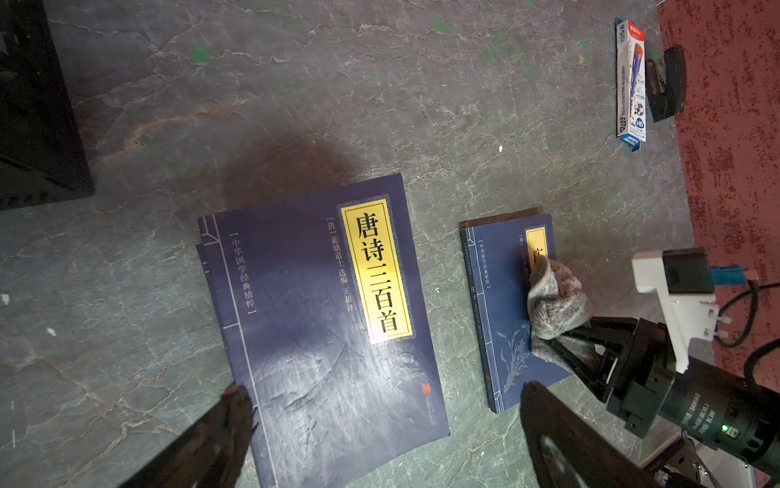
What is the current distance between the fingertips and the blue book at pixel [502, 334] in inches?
9.5in
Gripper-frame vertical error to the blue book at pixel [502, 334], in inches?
Down by 5.1in
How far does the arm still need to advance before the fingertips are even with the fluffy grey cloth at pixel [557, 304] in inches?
6.3in
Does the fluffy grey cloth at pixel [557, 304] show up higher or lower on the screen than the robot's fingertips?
Higher
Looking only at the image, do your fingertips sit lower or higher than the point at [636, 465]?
Higher
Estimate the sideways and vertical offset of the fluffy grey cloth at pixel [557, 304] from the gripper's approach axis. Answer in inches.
Right by 6.8in and down by 3.6in
